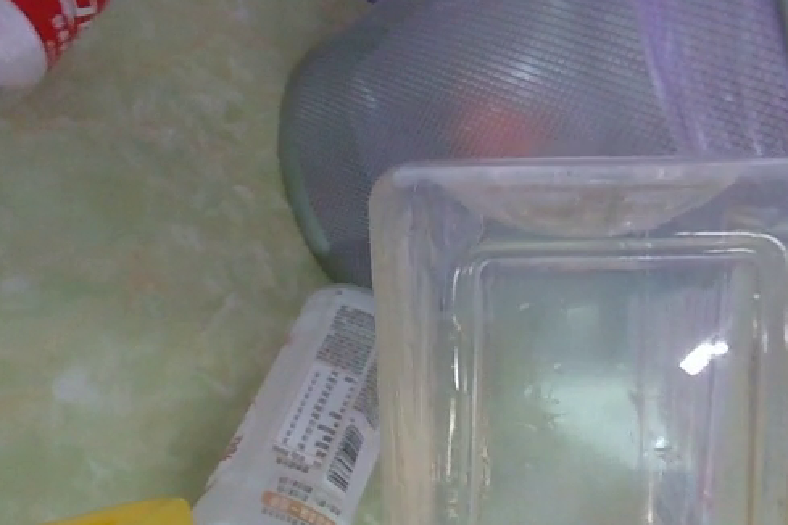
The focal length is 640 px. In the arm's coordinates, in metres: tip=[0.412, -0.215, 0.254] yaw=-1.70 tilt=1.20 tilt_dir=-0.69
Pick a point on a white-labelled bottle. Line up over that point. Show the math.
White-labelled bottle: at (292, 456)
Spot straight below the gripper: (484, 492)
Gap right in the picture ≈ 0.099 m (measured parallel to the ground, though from here the point appears left of the landing spot)
Gap up in the picture ≈ 0.031 m
Picture right, in the arm's axes = (cos(yaw), sin(yaw)) = (cos(-1.70), sin(-1.70)) = (-0.129, -0.992)
Picture up, in the arm's axes = (-sin(yaw), cos(yaw)) = (0.992, -0.129)
Move = gap right · picture right + gap up · picture up = 0.099 · (-0.129, -0.992) + 0.031 · (0.992, -0.129) = (0.018, -0.102) m
Target = tip + move = (0.412, -0.215) + (0.018, -0.102) = (0.430, -0.317) m
Distance to move = √(0.018² + (-0.102)²) = 0.104 m
Lined up before moving (within 0.02 m)? 0.104 ≥ 0.02, so no
